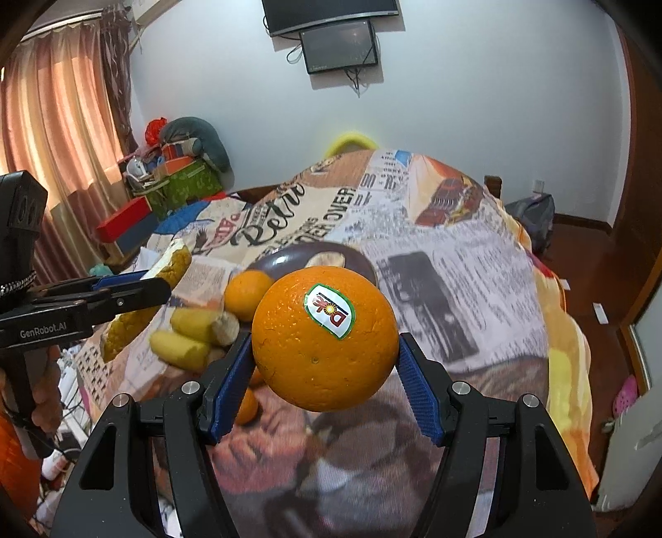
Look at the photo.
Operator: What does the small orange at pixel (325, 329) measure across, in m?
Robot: 0.060
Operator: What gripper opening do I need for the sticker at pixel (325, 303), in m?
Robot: 0.014
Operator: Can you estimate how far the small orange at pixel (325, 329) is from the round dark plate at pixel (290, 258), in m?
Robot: 0.283
